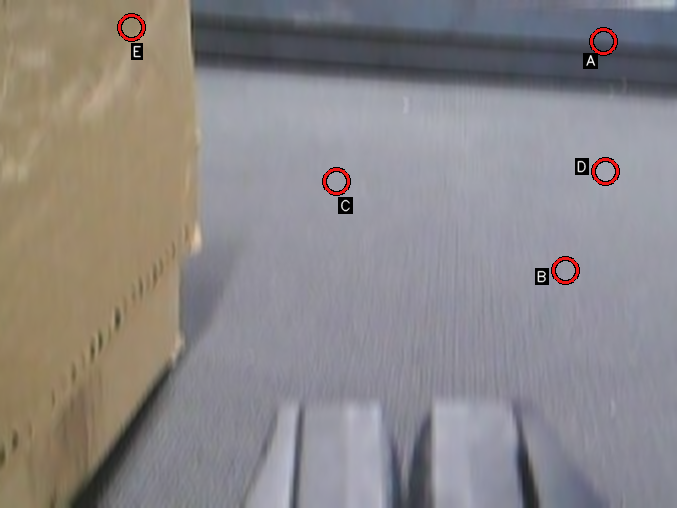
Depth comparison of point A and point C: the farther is point A.
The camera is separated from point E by 34.0 centimetres.
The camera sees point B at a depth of 55.8 centimetres.
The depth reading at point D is 72.3 centimetres.
